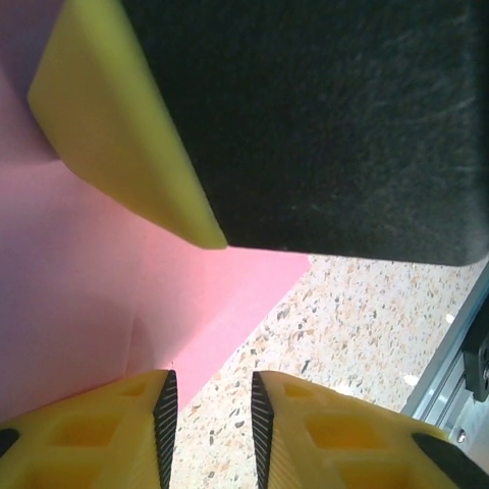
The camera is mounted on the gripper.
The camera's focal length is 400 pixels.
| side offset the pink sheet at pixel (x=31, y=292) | Left 3.6 cm. |
